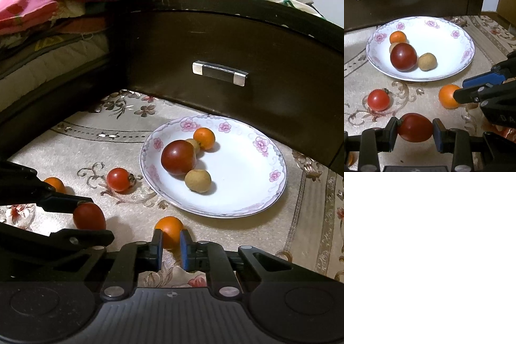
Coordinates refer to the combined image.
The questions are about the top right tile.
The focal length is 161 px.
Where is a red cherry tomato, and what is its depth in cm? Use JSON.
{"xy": [378, 100], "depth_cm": 19.6}
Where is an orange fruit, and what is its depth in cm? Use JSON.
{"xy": [398, 37], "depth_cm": 26.8}
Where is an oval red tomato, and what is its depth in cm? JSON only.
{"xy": [415, 127], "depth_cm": 13.2}
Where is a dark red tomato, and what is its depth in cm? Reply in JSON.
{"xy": [403, 56], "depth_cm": 22.2}
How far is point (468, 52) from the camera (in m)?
0.24
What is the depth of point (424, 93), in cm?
22.8
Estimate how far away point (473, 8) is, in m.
0.37
